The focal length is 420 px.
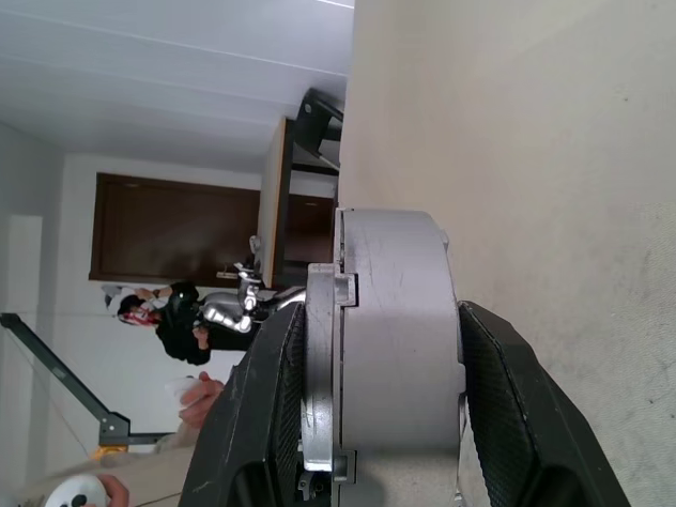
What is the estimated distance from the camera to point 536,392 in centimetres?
7.1

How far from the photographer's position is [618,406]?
7.20 inches

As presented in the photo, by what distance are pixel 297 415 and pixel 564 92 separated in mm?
226

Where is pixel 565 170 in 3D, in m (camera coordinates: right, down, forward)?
(0.119, -0.044, 0.222)

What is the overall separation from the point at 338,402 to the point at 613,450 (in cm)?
16.7

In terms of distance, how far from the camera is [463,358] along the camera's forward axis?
0.093 meters

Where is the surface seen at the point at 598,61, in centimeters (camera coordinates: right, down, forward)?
(12.8, -9.4, 20.6)

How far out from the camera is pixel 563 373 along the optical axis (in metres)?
0.213

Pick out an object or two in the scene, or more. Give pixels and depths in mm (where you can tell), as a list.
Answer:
- motor housing [396,340]: 84 mm
- distant person [178,324]

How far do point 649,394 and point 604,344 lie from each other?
26mm

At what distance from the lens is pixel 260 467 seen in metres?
0.062

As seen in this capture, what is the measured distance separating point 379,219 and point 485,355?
42 millimetres

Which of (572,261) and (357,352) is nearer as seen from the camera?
(357,352)

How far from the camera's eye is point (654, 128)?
0.581 ft

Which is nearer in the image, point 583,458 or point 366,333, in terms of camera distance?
point 583,458

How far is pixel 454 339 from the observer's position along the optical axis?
85 millimetres

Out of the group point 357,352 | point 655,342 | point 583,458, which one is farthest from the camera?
point 655,342

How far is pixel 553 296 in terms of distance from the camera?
0.223 metres
